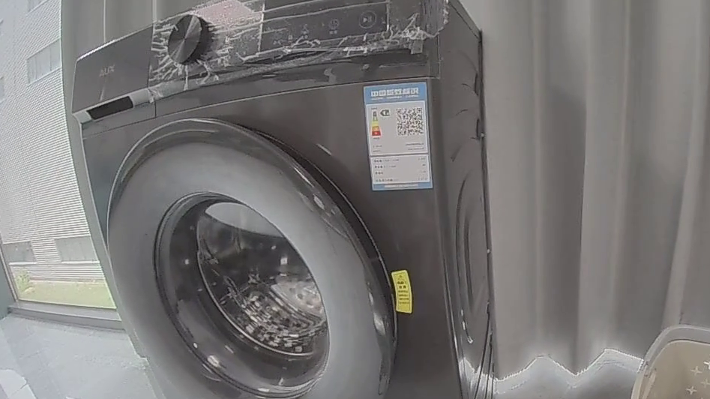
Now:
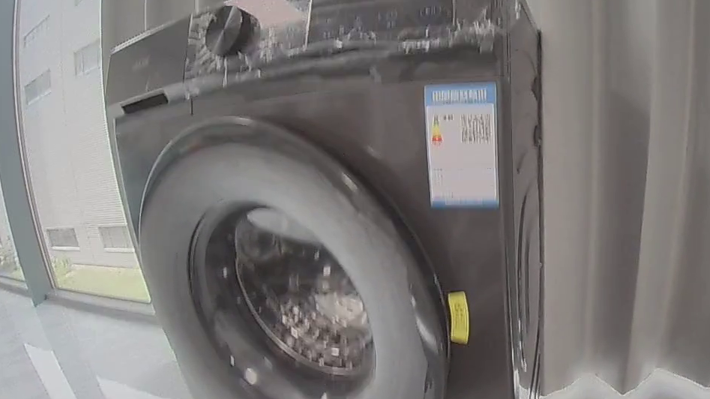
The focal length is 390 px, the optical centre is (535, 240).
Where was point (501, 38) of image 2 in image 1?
[431, 42]
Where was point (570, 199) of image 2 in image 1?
[514, 188]
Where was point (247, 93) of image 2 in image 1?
[206, 96]
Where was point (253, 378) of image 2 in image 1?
[215, 363]
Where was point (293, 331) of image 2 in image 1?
[253, 319]
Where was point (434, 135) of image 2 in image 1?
[374, 130]
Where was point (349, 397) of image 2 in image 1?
[304, 378]
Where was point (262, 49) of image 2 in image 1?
[219, 55]
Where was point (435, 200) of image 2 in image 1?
[377, 191]
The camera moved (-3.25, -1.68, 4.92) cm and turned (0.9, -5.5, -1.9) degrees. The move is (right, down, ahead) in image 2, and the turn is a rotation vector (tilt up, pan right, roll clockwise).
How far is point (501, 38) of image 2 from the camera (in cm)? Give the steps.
Same point in image 1: (431, 42)
Lens distortion: too large to triangulate
Depth by eye ~ 31.6 cm
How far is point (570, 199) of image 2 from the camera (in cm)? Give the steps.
Same point in image 1: (514, 188)
Lens distortion: small
With the camera's turn undone = (514, 188) rotated by (-0.9, 5.5, 1.9) degrees = (553, 194)
Disparity in x = 553 - 570 = -17 px
Pixels from centre = 553 - 535 = 18 px
Depth = (focal length * move right - pixels from centre * move ahead) / disparity = (390 * (-3.25) - 18 * 4.92) / (-17) = (-1267.5 - 88.56) / (-17) = -1356.06 / (-17) = 79.8 cm
